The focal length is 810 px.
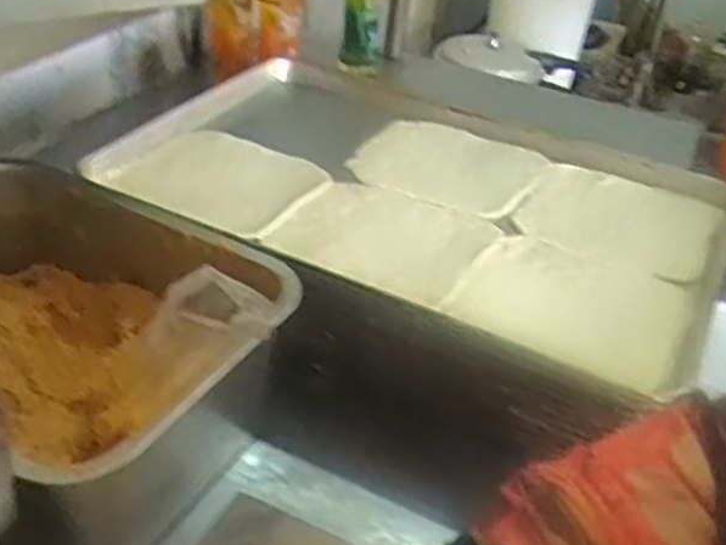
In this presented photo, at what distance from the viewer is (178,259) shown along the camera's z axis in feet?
2.257

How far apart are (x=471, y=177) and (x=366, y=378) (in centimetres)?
32.0

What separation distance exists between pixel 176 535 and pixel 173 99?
883 millimetres

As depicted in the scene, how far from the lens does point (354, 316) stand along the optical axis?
700 mm

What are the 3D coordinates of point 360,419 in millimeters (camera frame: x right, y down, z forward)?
(-2, 139, 772)

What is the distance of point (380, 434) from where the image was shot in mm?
774

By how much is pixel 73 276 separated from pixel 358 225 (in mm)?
274

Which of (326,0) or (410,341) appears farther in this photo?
(326,0)

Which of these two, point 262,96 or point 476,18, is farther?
point 476,18

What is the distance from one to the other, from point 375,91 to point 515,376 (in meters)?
0.516

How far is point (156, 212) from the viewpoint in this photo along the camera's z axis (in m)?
0.711

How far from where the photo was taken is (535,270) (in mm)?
774

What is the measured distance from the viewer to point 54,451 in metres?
0.555

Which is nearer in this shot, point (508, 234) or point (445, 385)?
point (445, 385)

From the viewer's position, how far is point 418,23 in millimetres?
2246

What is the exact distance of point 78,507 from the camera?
1.867ft

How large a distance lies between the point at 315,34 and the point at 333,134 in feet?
2.123

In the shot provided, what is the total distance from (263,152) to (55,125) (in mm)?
373

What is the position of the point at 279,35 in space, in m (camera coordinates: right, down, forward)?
(-0.123, -0.346, 1.181)

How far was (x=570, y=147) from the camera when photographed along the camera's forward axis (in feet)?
3.017

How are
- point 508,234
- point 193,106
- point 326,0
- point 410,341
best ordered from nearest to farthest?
point 410,341, point 508,234, point 193,106, point 326,0

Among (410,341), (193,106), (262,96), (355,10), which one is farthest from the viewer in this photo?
(355,10)

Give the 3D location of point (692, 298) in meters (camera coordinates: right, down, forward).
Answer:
(0.316, 0.025, 0.775)
